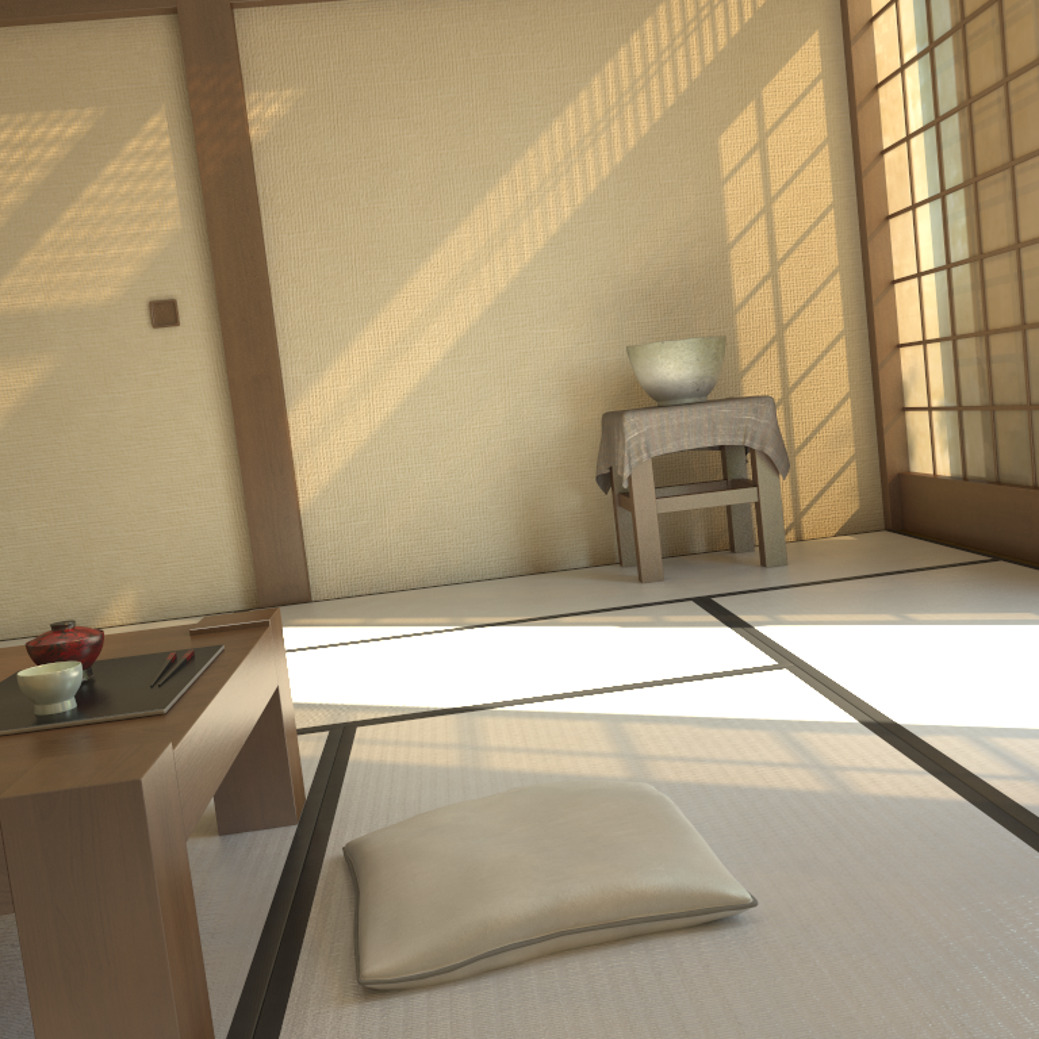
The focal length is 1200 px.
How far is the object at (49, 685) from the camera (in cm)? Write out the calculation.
Endpoints: (17, 679), (82, 679)
Actual size ~ 8.0 cm
Size in pixels = 82 - 17 = 65 px
Distance from the camera = focal length * actual size / size in pixels = 1200 * 8.0 / 65 = 147.7 cm
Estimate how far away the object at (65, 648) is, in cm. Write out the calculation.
Endpoints: (26, 642), (93, 663)
Actual size ~ 9.5 cm
Size in pixels = sqrt((93 - 26)**2 + (663 - 642)**2) = 70 px
Distance from the camera = focal length * actual size / size in pixels = 1200 * 9.5 / 70 = 162.9 cm
